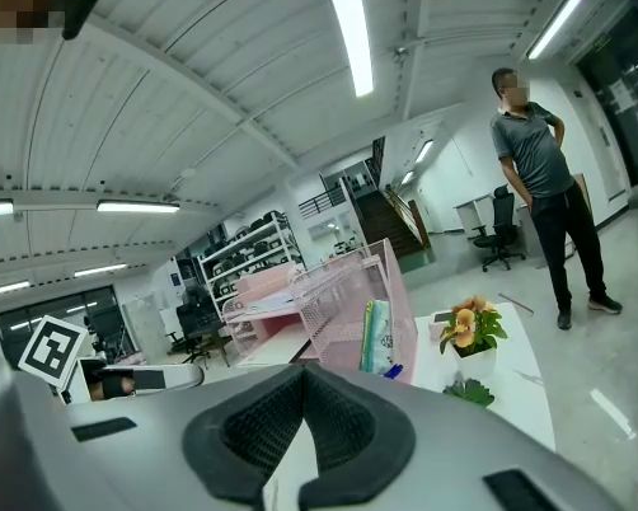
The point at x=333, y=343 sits 0.31 m from the camera.
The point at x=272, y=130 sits 2.35 m from the camera.
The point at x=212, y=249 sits 3.67 m from the camera.
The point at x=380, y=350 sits 0.33 m from the camera.
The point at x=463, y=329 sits 0.26 m from the camera.
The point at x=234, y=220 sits 4.83 m from the camera.
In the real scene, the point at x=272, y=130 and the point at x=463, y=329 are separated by 2.92 m, point to point.
